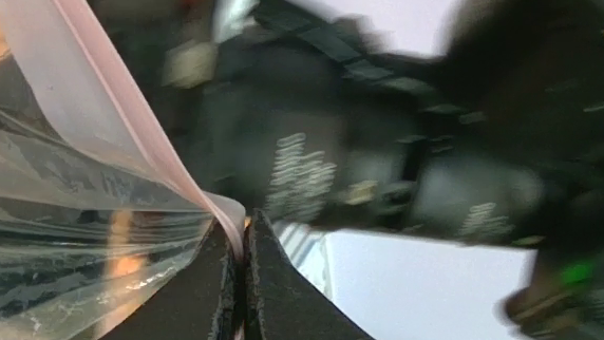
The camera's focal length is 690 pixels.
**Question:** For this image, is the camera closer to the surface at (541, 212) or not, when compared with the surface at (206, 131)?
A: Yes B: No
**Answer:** B: No

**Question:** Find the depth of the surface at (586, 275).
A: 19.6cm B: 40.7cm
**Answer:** A: 19.6cm

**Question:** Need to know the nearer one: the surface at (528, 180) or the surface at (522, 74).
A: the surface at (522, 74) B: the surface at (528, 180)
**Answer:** A: the surface at (522, 74)

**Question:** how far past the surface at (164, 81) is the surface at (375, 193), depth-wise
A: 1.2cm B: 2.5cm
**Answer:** B: 2.5cm

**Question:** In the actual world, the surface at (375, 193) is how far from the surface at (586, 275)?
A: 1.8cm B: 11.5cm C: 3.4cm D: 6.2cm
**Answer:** D: 6.2cm

